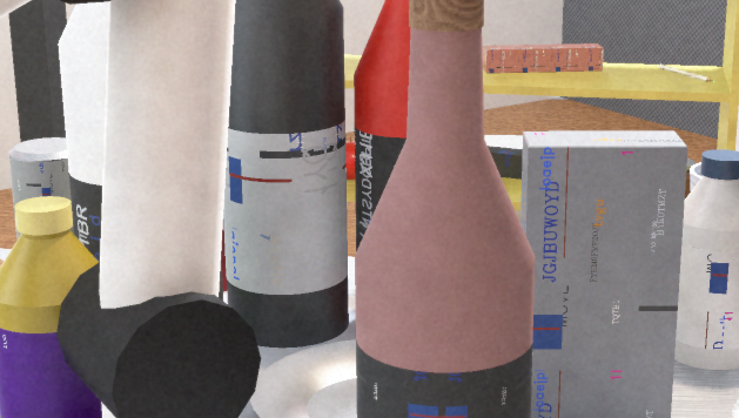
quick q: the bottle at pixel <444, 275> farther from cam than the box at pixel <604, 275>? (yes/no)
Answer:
No.
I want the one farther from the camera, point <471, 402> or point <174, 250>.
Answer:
point <174, 250>
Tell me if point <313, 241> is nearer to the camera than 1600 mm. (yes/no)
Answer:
Yes.
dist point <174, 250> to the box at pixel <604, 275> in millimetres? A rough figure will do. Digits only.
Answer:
265
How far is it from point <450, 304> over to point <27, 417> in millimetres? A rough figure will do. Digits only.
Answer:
315
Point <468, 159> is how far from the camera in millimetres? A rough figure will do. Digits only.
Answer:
511
